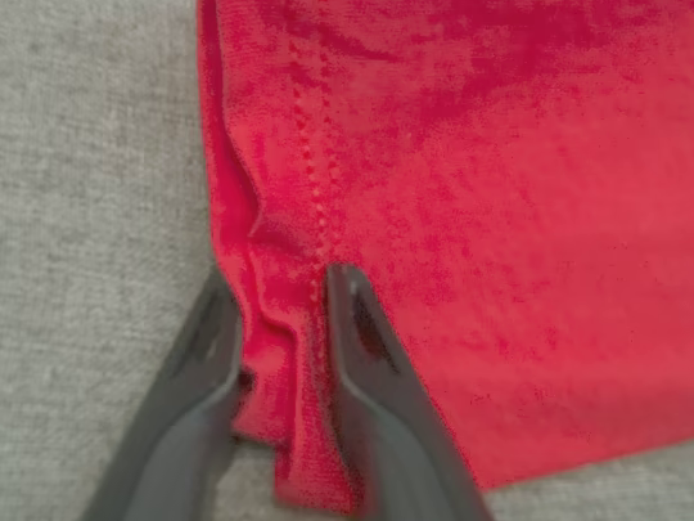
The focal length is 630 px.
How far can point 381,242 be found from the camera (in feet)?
0.32

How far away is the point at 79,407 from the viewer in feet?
0.24

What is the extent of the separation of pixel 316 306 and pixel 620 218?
0.06m

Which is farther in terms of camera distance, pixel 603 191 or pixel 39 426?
pixel 603 191

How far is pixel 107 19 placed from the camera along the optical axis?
106 mm

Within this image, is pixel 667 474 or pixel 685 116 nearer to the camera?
pixel 667 474

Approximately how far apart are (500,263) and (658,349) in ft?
0.09

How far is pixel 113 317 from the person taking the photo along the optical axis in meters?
0.08

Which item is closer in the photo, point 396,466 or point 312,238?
point 396,466

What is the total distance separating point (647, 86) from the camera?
0.401 feet

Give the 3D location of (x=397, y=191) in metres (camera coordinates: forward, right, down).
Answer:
(0.101, 0.008, -0.011)

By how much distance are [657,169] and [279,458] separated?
85 millimetres

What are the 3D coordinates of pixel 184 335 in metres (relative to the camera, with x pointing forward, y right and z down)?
(0.077, -0.020, 0.009)

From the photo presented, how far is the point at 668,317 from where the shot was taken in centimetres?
10.5

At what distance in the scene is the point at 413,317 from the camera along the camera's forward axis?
0.09m

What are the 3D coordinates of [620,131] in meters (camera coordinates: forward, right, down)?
(0.118, 0.049, -0.023)

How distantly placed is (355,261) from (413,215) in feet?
0.04

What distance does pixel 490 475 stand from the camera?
0.285 ft

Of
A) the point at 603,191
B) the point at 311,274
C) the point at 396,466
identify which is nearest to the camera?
the point at 396,466

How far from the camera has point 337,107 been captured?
0.10m

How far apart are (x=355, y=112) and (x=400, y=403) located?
50 mm

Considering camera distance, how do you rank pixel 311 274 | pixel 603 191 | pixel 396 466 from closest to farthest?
pixel 396 466 → pixel 311 274 → pixel 603 191
